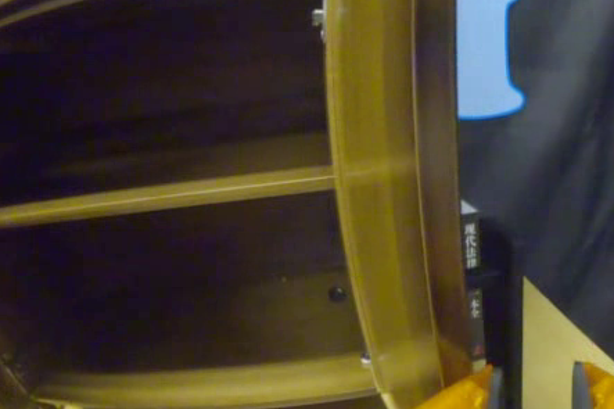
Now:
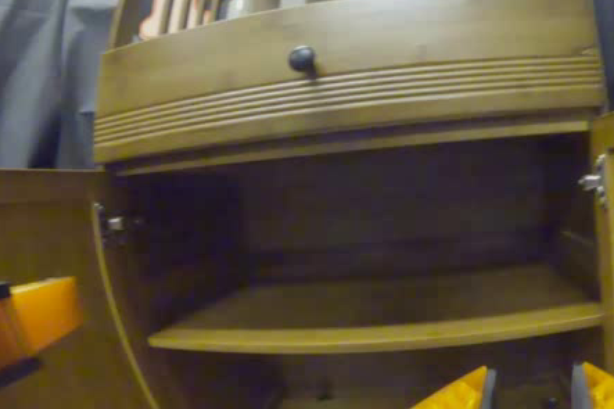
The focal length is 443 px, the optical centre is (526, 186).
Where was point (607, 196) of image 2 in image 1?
[325, 28]
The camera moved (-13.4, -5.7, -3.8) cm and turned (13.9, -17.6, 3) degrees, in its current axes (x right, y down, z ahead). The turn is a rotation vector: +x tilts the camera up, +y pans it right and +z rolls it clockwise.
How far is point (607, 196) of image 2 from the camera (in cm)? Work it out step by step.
Same point in image 1: (325, 28)
Lens distortion: too large to triangulate
Depth by eye ≈ 41.4 cm
